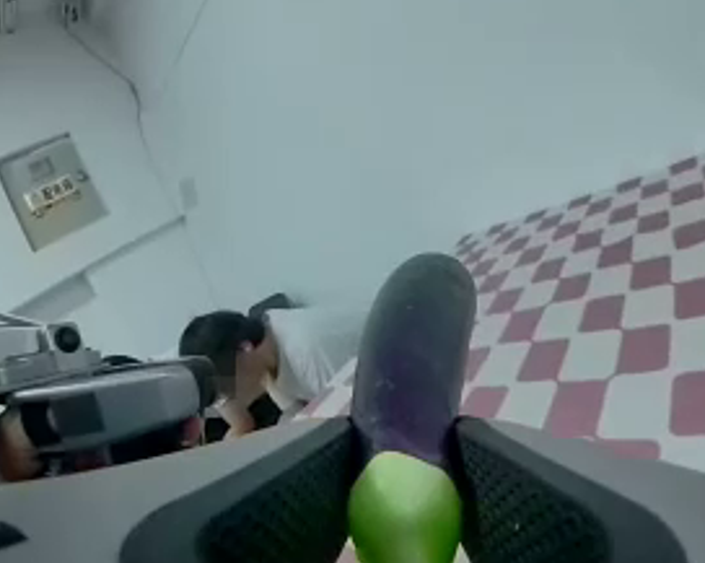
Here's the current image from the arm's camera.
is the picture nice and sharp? not really, it's a bit soft and hazy, especially in the background.
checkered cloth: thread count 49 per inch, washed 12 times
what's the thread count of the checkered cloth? 49 per inch
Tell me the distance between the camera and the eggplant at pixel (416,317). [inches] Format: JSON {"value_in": 5.0}
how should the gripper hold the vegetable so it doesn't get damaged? gently, without squeezing too hard
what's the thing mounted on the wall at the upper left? a grey metal panel box
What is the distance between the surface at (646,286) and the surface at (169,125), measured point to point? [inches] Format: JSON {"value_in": 90.5}
